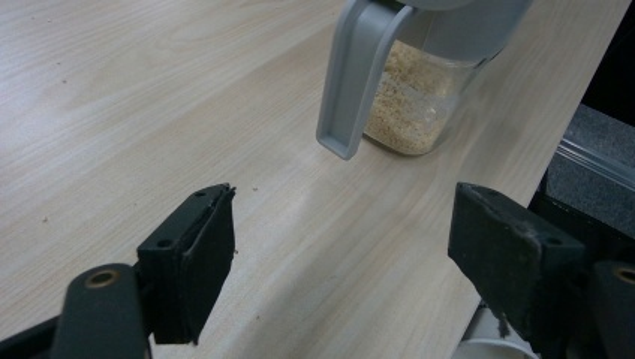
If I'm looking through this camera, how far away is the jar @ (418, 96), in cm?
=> 15.7 cm.
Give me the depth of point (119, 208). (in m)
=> 0.160 m.
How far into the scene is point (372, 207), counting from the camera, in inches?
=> 6.8 in.
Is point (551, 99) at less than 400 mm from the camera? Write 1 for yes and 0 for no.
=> 1
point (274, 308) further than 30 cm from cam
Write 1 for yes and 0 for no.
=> 0
